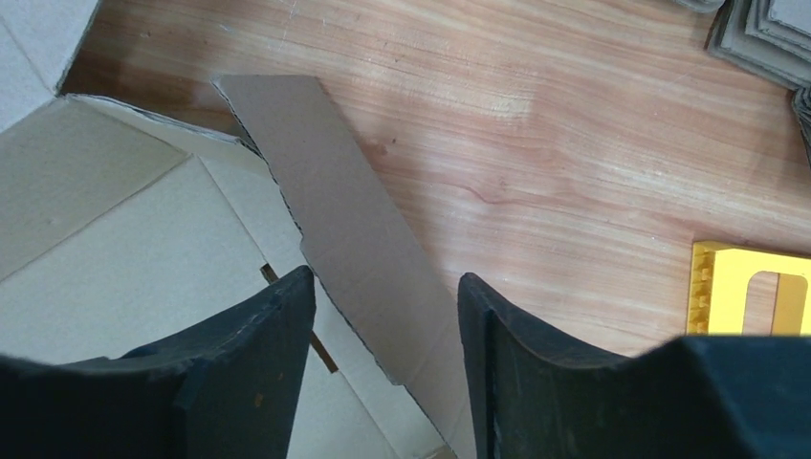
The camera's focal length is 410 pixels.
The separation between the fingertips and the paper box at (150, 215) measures 4.7in.
